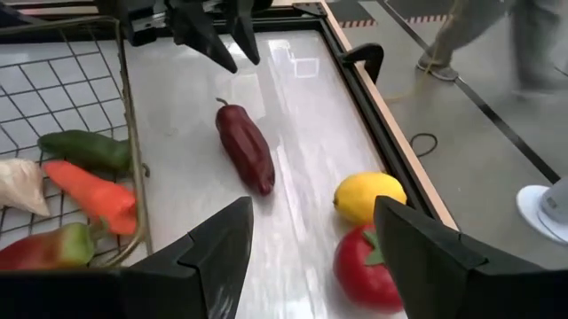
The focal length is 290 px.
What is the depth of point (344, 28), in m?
2.406
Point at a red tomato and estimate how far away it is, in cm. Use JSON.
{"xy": [366, 280], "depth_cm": 20.3}
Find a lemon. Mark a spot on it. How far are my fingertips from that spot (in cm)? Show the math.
Where the fingertips would meet: at (315, 210), depth ≈ 10.9 cm
Lemon: at (366, 185), depth ≈ 26.4 cm
Forward = object depth - fingertip depth = 26.4 - 10.9 = 15.5 cm
Right of the fingertips ≈ 6.1 cm
Down from the fingertips ≈ 0.4 cm
Straight-line distance = sqrt(forward^2 + right^2 + down^2) = sqrt(15.5^2 + 6.1^2 + 0.4^2) = 16.7 cm
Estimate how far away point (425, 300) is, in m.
0.074
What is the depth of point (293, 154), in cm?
35.0
